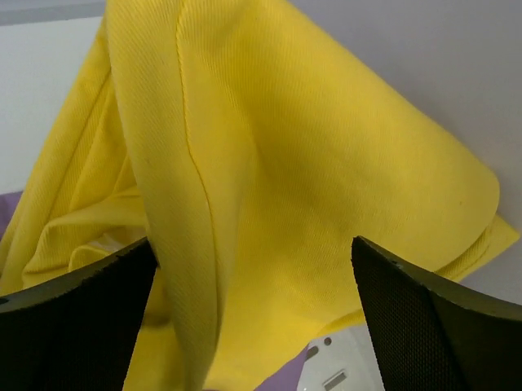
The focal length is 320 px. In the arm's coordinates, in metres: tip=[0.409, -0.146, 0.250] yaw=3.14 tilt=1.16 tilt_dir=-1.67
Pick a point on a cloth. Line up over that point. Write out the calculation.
Cloth: at (220, 130)
Going straight down, the gripper lands at: (235, 253)
Error right in the image ≈ -0.018 m
Error up in the image ≈ 0.050 m
Image right, in the arm's axes = (cos(yaw), sin(yaw)) = (cos(3.14), sin(3.14)) = (-1.000, 0.002)
Image up, in the arm's axes = (-sin(yaw), cos(yaw)) = (-0.002, -1.000)
Move = error right × image right + error up × image up = -0.018 × (-1.000, 0.002) + 0.050 × (-0.002, -1.000) = (0.018, -0.050) m
New position = tip + move = (0.409, -0.146) + (0.018, -0.050) = (0.427, -0.196) m
Length of the move = √(0.018² + (-0.050)²) = 0.053 m
Lined up before moving (within 0.02 m)? 0.053 ≥ 0.02, so no
